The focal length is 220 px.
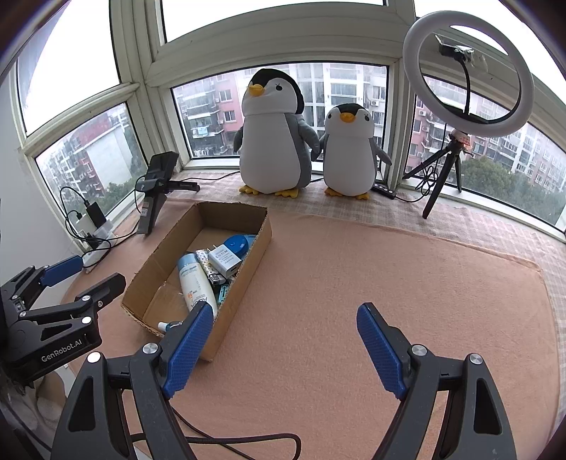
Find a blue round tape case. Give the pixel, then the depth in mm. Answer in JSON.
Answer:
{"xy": [239, 244], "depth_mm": 376}

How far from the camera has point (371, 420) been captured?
187 millimetres

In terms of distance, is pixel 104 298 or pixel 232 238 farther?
pixel 232 238

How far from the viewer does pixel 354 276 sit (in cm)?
34.1

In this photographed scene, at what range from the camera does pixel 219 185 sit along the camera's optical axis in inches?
23.41

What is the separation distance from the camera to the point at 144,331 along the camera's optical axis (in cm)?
29.6

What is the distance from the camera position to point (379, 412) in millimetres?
193

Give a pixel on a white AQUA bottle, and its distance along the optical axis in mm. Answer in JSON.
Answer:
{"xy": [195, 283], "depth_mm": 316}

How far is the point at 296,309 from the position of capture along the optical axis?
1.024 ft

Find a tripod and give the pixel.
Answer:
(467, 78)

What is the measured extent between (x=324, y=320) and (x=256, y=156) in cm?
37.4

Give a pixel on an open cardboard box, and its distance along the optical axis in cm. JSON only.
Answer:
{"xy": [248, 262], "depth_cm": 31.4}

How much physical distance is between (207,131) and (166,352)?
72.0cm

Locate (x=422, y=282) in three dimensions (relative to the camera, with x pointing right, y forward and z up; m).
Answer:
(0.233, 0.313, -0.063)

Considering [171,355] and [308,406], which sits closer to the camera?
[171,355]

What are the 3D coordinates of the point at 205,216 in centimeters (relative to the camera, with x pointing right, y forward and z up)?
(-16.7, 43.9, 6.2)

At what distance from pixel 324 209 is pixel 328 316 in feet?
0.81

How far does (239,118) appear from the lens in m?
0.56

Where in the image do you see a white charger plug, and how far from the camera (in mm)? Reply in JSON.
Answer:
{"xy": [225, 260], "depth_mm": 333}

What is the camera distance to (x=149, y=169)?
0.48m

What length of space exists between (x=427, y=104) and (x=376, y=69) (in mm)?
159

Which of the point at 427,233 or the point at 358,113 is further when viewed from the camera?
the point at 427,233
